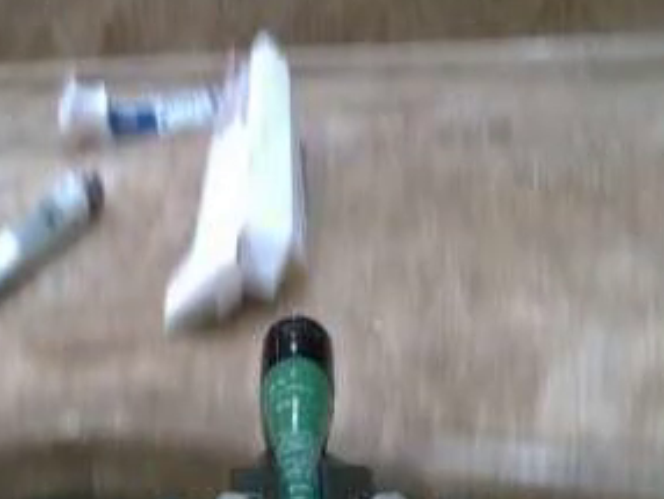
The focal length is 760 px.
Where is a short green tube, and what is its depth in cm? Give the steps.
Position in the image: (296, 437)
Endpoints: (265, 445), (326, 445)
Size in the image = 326 − 265 = 61 px
True size ≈ 1.8 cm
Distance from the camera = focal length × true size ÷ size in the image = 760 × 1.8 ÷ 61 = 22.4 cm
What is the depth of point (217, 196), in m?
0.40
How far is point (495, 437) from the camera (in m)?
0.29
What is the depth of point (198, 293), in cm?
36.8
